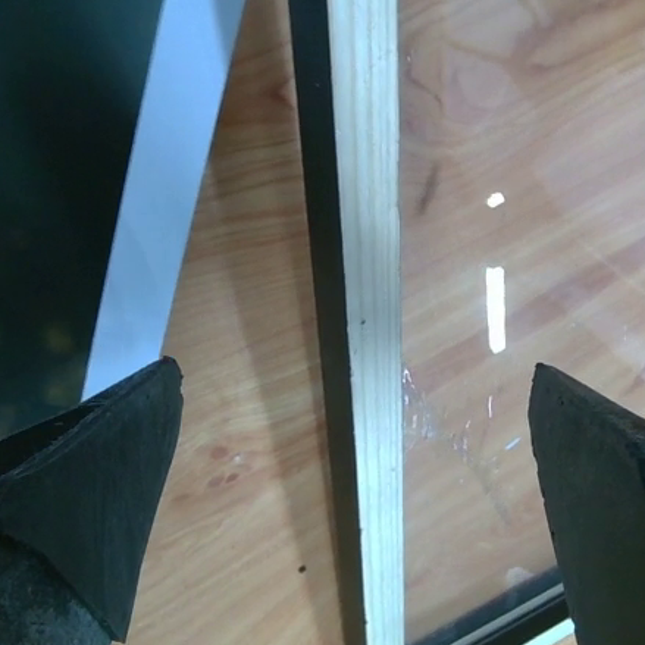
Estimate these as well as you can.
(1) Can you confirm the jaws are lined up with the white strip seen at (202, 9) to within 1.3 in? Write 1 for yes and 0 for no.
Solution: 0
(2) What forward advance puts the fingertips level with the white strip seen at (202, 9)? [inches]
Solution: 2.2 in
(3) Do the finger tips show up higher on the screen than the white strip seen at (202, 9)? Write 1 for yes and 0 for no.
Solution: 0
